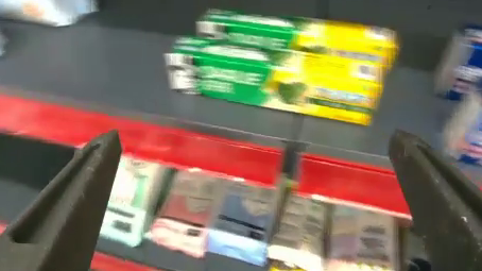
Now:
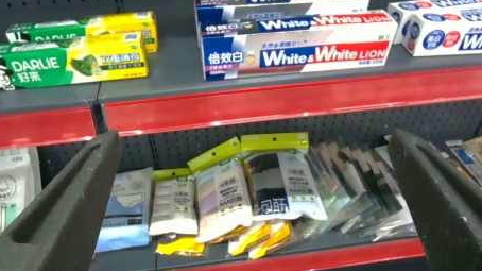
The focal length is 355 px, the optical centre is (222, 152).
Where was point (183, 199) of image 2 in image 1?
[313, 227]
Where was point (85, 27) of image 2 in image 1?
[298, 33]
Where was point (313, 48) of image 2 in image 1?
out of view
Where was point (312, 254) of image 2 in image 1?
out of view
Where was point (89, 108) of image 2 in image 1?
[281, 152]
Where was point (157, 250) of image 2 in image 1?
out of view
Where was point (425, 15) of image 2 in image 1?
out of view
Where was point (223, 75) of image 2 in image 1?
out of view
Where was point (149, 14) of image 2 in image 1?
[389, 36]
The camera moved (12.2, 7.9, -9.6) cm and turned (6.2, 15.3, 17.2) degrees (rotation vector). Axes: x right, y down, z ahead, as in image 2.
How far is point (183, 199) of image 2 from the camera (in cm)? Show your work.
In image 1: (313, 227)
Lens distortion: small
Without the rotation = (313, 227) rotated by (-6.2, -15.3, -17.2) degrees = (242, 248)
Disparity in x = 242 - 183 = 59 px
Pixels from centre = 242 - 222 = 20 px
Depth = (focal length * move right - pixels from centre * move ahead) / disparity = (355 * 12.2 - 20 * (-9.6)) / 59 = (4331 - (-192)) / 59 = 4523 / 59 = 76.7 cm
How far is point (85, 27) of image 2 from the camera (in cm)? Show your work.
In image 1: (298, 33)
Lens distortion: small
Without the rotation = (298, 33) rotated by (-6.2, -15.3, -17.2) degrees = (171, 72)
Disparity in x = 171 - 85 = 86 px
Pixels from centre = 171 - 222 = -51 px
Depth = (focal length * move right - pixels from centre * move ahead) / disparity = (355 * 12.2 - (-51) * (-9.6)) / 86 = (4331 - 489.6) / 86 = 3841.4 / 86 = 44.7 cm
